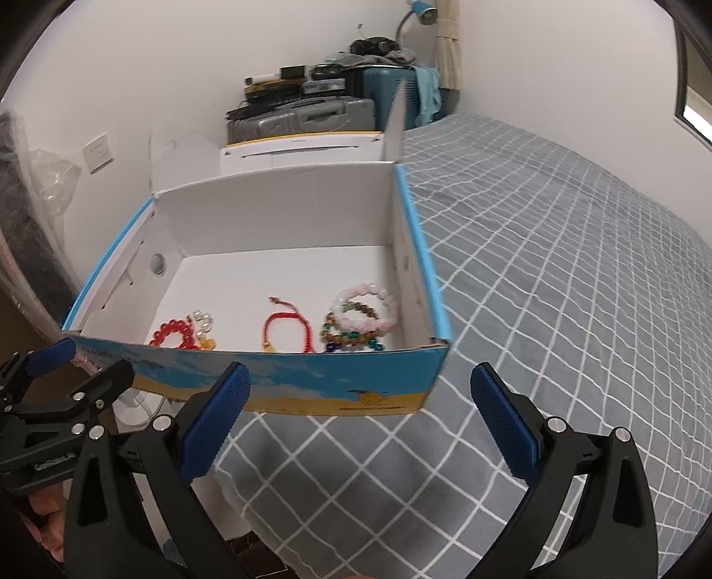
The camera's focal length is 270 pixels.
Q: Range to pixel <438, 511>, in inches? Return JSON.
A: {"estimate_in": 6.2}
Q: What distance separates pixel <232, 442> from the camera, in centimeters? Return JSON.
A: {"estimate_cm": 20.2}
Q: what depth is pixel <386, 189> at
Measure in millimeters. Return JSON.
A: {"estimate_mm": 307}
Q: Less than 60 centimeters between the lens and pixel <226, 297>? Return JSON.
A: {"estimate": true}
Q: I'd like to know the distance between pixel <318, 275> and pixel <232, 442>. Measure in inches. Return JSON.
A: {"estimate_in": 8.5}
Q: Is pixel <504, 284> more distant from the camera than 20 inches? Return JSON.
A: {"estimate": false}
